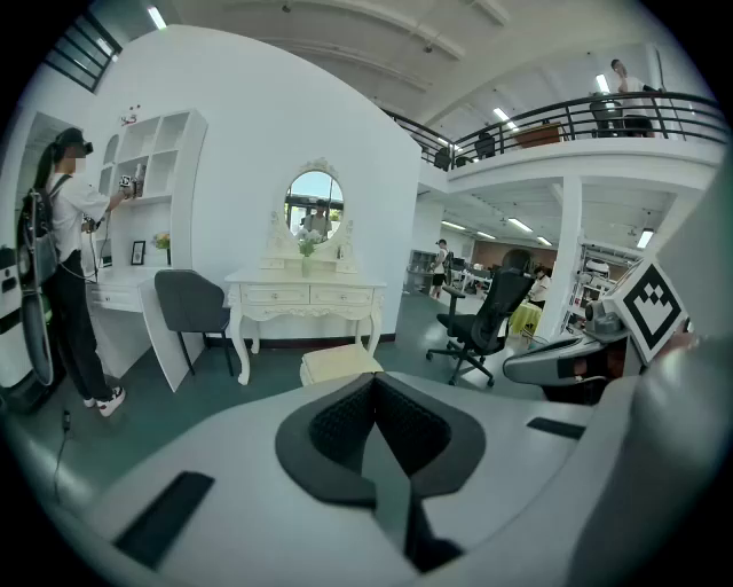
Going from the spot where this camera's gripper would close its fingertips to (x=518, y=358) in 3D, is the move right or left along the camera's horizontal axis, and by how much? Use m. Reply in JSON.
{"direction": "right", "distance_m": 0.149}

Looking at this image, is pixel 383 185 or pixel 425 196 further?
pixel 425 196

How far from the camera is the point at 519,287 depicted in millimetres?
1074

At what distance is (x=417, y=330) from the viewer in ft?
7.371

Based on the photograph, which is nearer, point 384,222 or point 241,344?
point 241,344

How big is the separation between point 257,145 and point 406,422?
1.648m

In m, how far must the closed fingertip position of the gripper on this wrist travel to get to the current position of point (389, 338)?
1.838

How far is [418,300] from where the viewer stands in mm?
3650

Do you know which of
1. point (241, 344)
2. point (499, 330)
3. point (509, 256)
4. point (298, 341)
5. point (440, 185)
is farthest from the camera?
point (440, 185)

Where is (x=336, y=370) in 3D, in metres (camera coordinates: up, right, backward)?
(-0.386, -0.157, -0.774)

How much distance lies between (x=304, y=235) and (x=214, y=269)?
84.2 cm

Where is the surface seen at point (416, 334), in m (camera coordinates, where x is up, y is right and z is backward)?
(-0.569, 0.606, -2.142)

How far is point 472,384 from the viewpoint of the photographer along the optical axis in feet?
4.207

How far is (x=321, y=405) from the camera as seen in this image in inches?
2.48

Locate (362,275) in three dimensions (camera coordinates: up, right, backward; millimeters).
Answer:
(108, -49, -1305)

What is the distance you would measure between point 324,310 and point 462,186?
363.0cm

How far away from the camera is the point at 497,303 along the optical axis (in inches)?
44.08

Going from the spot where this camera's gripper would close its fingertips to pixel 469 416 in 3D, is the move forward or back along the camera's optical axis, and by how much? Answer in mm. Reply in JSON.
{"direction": "back", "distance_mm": 58}

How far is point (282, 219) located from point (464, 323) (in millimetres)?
1657

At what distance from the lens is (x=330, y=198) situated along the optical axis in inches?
49.51

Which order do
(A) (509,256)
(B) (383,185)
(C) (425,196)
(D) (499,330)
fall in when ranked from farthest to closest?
(C) (425,196) → (B) (383,185) → (D) (499,330) → (A) (509,256)

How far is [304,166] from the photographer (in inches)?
42.07

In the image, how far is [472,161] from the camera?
9.732 feet

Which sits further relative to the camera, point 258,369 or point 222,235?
point 258,369

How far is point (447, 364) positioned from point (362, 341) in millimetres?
894

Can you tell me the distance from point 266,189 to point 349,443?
57.98 inches

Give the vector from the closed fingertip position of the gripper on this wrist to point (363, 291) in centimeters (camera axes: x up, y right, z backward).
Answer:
(4.2, -4.2, -97.4)
